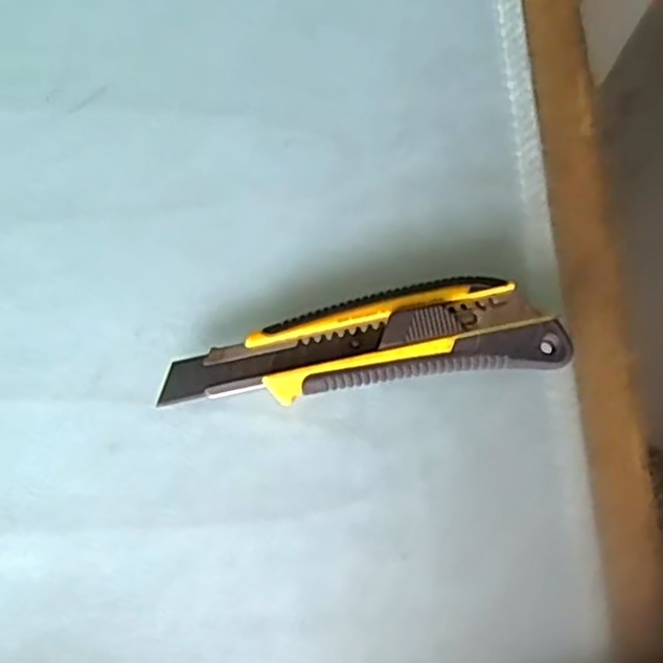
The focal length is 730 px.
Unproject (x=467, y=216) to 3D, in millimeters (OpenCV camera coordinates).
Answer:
(64, -53, 339)

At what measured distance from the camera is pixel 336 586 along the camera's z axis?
301 millimetres

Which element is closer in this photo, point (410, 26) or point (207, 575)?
point (207, 575)

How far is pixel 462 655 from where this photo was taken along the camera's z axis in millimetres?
290

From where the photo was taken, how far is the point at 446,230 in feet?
1.106

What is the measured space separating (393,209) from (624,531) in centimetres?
17.4

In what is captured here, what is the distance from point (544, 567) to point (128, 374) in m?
0.198

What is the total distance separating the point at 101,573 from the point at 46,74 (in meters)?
0.241

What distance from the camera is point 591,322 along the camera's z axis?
32.0 centimetres

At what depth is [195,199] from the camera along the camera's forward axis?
34.9cm

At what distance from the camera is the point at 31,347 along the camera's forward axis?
0.334 meters

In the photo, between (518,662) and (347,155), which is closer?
(518,662)

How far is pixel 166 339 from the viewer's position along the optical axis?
13.10 inches

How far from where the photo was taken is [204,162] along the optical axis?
353 millimetres

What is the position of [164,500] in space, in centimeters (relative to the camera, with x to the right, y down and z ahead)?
(-7.1, 7.2, 31.2)

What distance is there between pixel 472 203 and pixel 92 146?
0.184 metres

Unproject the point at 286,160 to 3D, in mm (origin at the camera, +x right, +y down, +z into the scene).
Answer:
(-22, -82, 352)

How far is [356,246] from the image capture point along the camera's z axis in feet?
1.104

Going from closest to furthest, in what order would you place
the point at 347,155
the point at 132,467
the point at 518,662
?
the point at 518,662 → the point at 132,467 → the point at 347,155

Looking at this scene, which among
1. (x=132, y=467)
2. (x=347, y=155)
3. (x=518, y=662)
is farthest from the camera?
(x=347, y=155)

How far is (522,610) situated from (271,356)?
146mm

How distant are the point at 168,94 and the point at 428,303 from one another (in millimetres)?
169

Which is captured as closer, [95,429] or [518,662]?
[518,662]
